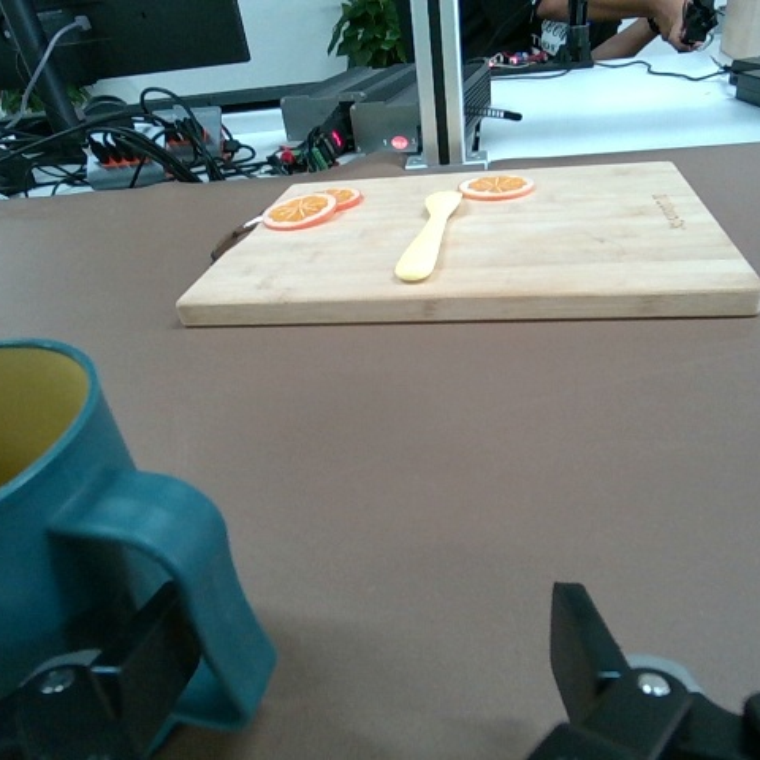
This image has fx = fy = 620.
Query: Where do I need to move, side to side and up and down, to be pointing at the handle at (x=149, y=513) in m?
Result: 0.042 metres left, 0.040 metres up
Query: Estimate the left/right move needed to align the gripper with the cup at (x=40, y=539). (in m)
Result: 0.062 metres left
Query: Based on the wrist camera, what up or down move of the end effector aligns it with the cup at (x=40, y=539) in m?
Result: 0.036 metres up
